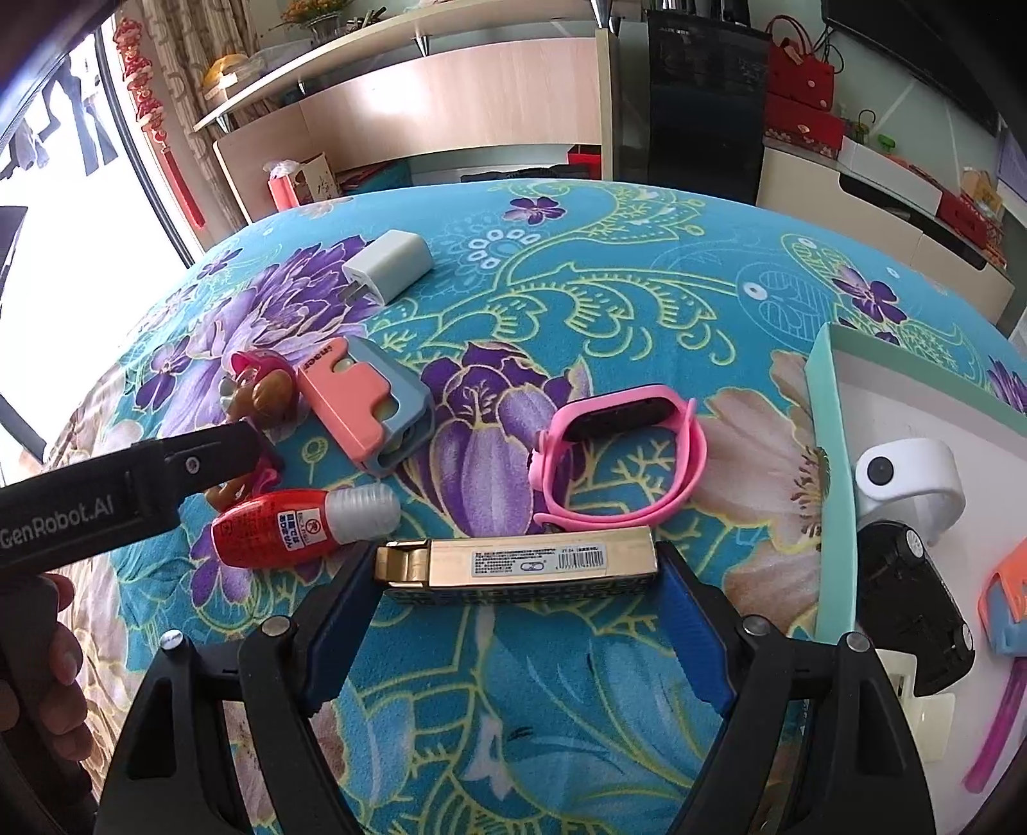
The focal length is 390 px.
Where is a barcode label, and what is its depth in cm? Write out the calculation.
Pixel: (569, 557)
Opposite edges: (473, 562), (606, 558)
Span in pixels = √((606 - 473)² + (562 - 558)²) = 133 px
Real span ≈ 3.6 cm
Distance = focal length × real span / span in pixels = 390 × 3.6 / 133 = 10.6 cm
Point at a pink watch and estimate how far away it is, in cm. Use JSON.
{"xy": [594, 419], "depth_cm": 13.4}
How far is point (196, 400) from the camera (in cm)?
19.2
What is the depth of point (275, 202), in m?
1.00
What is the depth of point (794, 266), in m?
0.19
